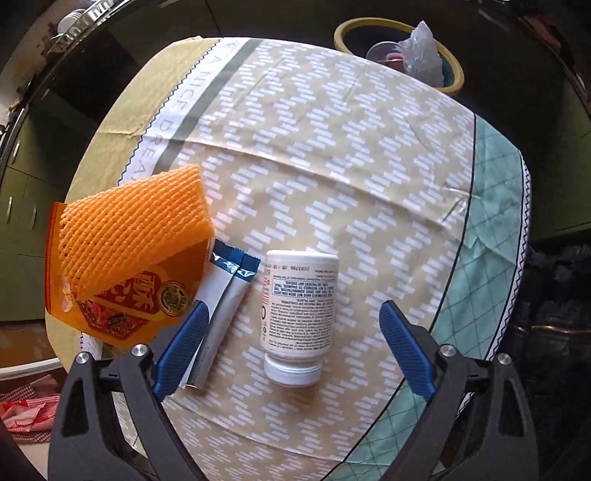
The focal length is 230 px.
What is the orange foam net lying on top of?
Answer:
An orange and red packet
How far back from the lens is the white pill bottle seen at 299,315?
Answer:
About 145 millimeters
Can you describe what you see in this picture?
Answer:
Your two blue-padded gripper fingers reach over a table with a patterned cloth, where a white bottle, a silver and blue sachet, and an orange foam net on an orange packet are lying, with a bin on the floor behind.
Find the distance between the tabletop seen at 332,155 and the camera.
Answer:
About 197 millimeters
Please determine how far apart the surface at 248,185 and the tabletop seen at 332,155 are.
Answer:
About 83 millimeters
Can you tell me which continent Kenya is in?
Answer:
Kenya is in Africa.
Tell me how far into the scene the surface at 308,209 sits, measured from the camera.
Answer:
About 193 millimeters
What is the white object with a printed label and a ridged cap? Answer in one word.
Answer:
Bottle
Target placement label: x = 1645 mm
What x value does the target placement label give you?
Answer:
The target placement label gives an x value of 1645 mm.
